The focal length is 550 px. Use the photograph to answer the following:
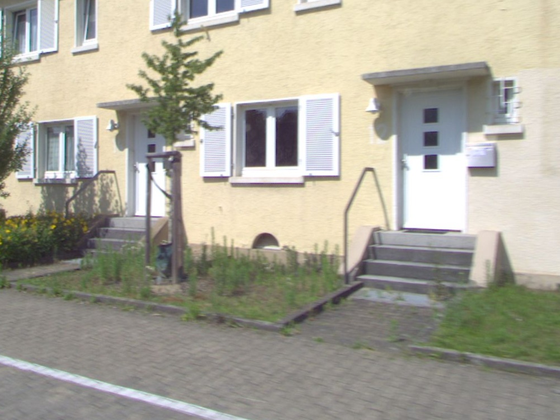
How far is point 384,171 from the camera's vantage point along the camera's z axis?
9.08 meters

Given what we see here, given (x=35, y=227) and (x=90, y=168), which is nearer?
(x=35, y=227)

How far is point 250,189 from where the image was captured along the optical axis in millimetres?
10120

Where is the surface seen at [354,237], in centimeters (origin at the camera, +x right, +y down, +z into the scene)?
(116, 41, 913)

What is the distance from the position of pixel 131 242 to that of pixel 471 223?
5588 millimetres

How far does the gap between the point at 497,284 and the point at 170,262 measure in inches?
162

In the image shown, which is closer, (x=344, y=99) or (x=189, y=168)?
(x=344, y=99)

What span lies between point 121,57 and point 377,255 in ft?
22.3

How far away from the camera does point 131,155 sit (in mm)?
11480

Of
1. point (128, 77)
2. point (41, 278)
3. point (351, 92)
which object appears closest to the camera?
point (41, 278)

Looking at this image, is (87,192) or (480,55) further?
(87,192)

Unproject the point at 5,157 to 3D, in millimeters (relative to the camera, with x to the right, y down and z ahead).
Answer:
(-5199, -949, 9798)

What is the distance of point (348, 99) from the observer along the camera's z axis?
9.30 metres

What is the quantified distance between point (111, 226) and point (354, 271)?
5.49 meters

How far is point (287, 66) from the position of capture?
9732 millimetres

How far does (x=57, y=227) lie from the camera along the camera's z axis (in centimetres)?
1013

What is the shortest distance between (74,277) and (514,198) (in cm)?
647

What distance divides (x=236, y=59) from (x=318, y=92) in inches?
70.3

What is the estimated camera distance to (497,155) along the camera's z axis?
8.30 metres

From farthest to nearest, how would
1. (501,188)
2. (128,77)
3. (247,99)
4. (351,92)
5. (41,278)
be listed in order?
(128,77) → (247,99) → (351,92) → (501,188) → (41,278)

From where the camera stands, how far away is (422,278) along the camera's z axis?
789cm

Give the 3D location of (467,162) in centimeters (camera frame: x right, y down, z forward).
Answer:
(271, -69, 856)

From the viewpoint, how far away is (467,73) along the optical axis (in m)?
8.14
